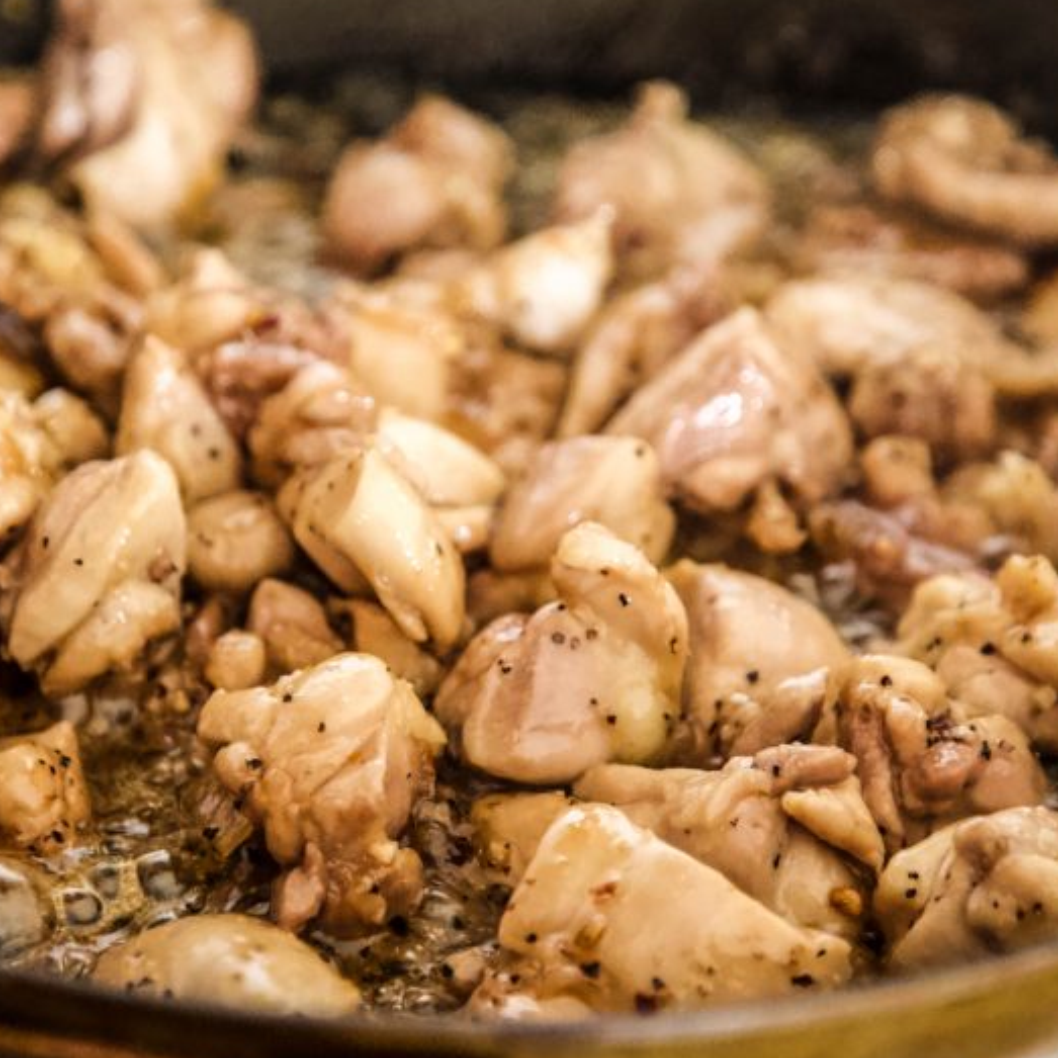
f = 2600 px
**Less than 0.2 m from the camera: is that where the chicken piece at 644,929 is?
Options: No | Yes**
No

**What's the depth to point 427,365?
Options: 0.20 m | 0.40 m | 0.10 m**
0.40 m

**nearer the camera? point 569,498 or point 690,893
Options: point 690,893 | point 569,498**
point 690,893

